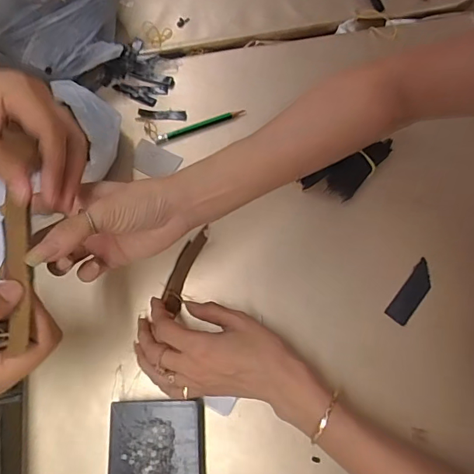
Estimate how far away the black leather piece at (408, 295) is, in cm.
43.6
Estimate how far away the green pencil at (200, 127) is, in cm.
48.7
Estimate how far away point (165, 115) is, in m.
0.493
